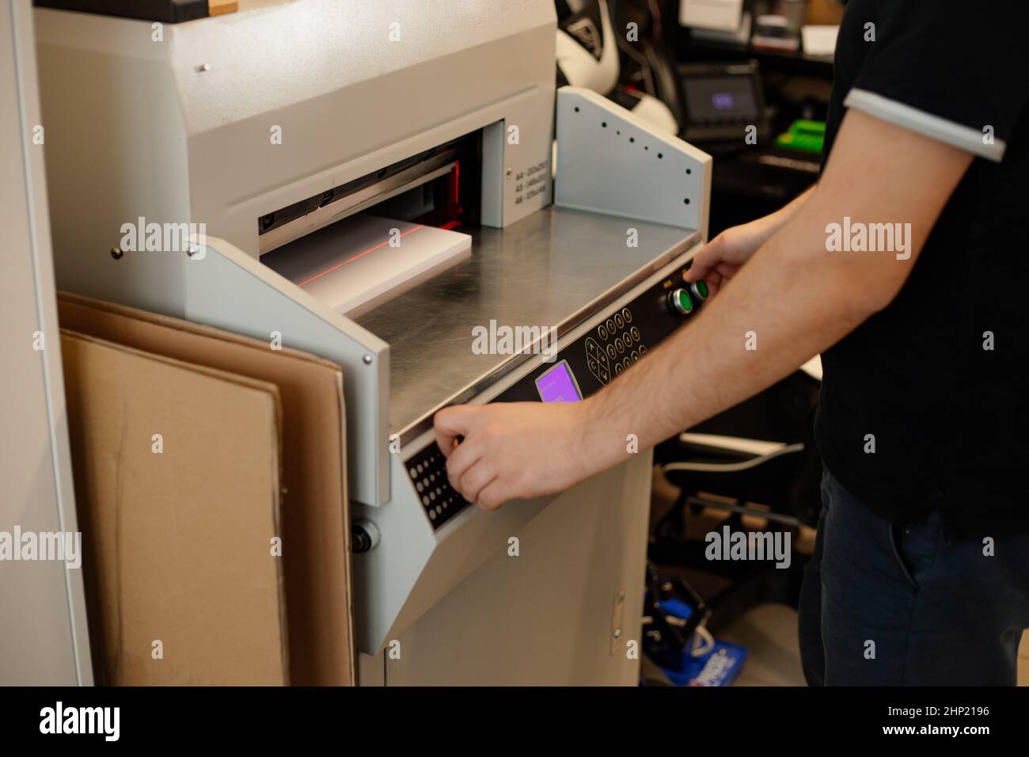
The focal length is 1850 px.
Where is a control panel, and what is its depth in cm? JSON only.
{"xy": [572, 375], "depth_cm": 242.3}
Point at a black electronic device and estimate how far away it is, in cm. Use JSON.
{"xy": [723, 102], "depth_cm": 421.6}
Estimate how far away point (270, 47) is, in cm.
225.0
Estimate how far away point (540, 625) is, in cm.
270.6
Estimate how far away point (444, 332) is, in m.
2.425
